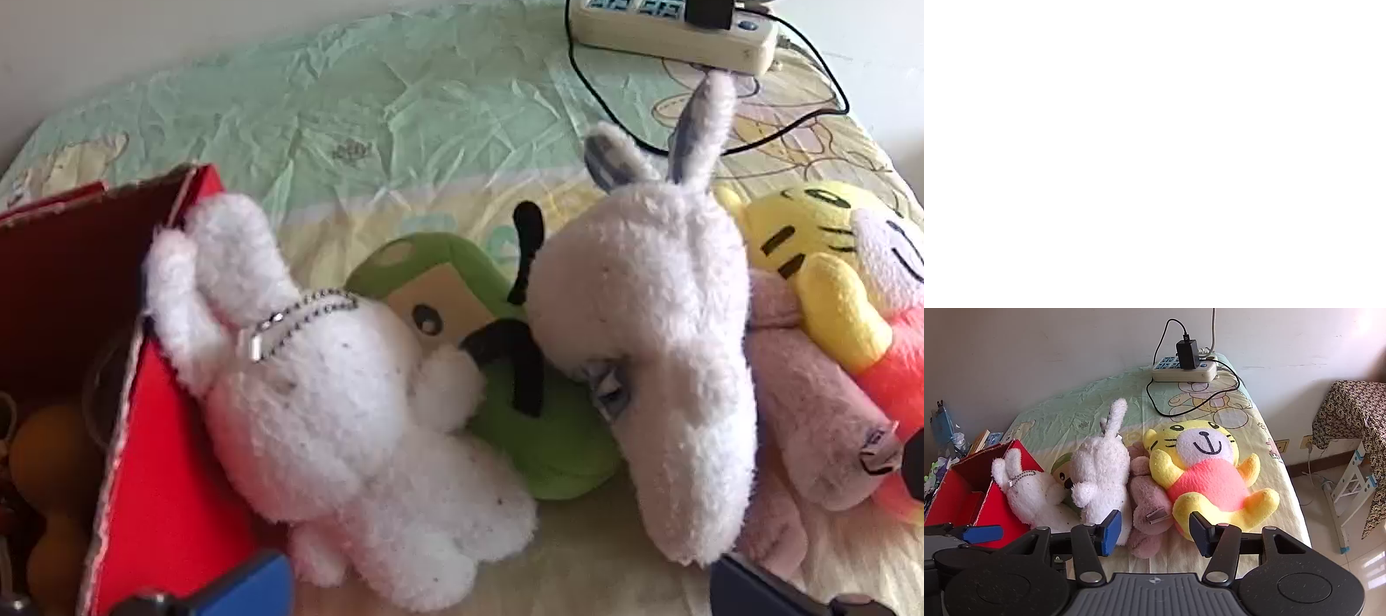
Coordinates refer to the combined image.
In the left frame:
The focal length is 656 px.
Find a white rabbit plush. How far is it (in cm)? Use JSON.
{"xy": [356, 431], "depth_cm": 19.5}
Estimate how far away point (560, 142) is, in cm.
40.6
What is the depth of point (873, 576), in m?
0.237
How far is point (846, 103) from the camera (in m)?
0.425
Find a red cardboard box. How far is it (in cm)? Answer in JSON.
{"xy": [171, 483], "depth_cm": 17.4}
